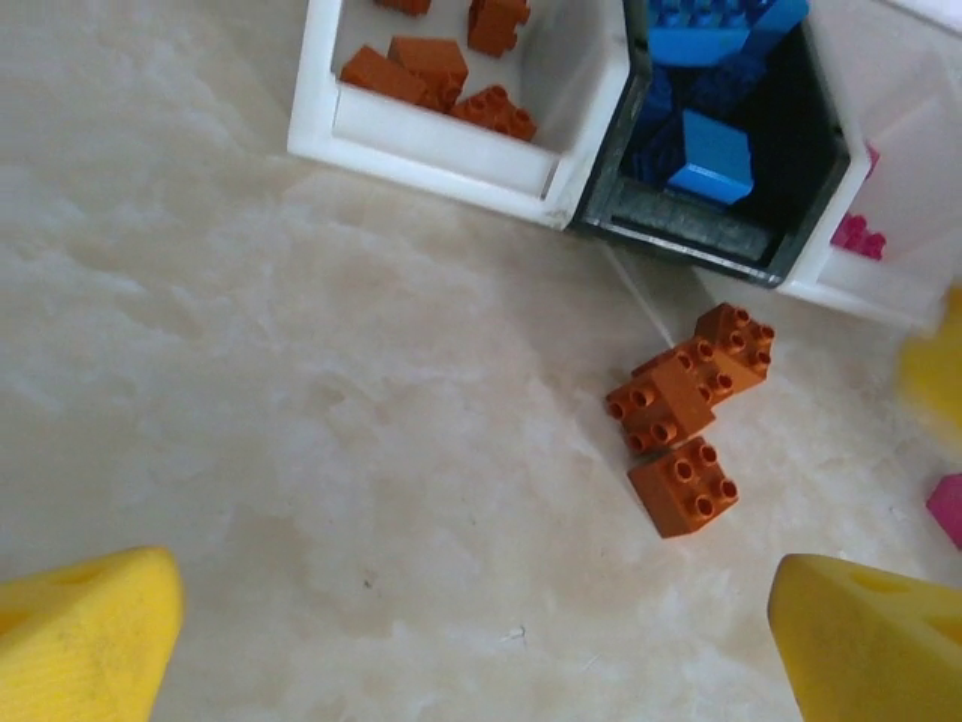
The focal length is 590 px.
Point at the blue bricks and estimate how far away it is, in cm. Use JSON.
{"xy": [710, 155], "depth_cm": 26.8}
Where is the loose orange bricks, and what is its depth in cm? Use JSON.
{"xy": [680, 421], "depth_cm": 23.5}
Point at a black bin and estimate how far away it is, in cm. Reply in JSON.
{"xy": [684, 241], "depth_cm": 27.4}
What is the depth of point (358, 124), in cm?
22.2
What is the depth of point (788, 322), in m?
0.333
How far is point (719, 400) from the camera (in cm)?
26.3
